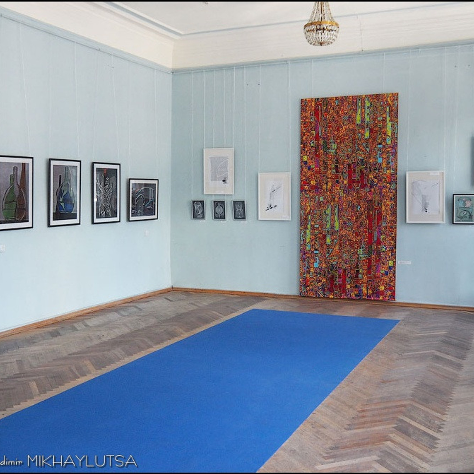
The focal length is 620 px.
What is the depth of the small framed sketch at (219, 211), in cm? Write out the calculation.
Edges: (219, 200), (219, 220)
Real span ≈ 31.3 cm
Span in the image = 220 − 200 = 20 px
Depth = focal length × real span / span in the image = 620 × 31.3 / 20 = 970.3 cm
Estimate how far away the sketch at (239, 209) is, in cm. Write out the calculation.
Edges: (238, 200), (239, 220)
Real span ≈ 30.7 cm
Span in the image = √((239 − 238)² + (220 − 200)²) = 20 px
Depth = focal length × real span / span in the image = 620 × 30.7 / 20 = 951.7 cm
